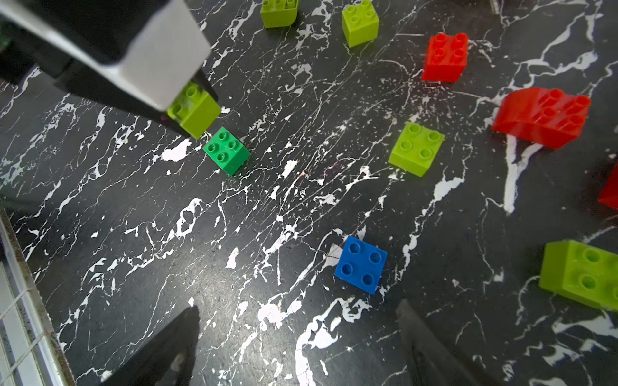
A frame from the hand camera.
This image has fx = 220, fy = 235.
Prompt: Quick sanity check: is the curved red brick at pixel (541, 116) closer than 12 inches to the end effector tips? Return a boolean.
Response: True

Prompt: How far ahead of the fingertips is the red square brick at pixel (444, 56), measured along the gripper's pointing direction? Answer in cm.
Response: ~16.9 centimetres

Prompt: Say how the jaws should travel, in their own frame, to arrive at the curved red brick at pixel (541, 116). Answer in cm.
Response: 18.3 centimetres right, 6.4 centimetres up and 11.2 centimetres forward

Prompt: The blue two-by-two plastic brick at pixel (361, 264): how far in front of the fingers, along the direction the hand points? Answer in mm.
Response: ~64 millimetres

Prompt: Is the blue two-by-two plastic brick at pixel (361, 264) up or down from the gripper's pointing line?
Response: Down

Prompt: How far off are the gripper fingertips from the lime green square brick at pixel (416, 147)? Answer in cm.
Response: ~15.6 centimetres

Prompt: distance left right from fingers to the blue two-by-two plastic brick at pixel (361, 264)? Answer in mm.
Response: 46 millimetres right

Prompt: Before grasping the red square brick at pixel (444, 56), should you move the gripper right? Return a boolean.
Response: True

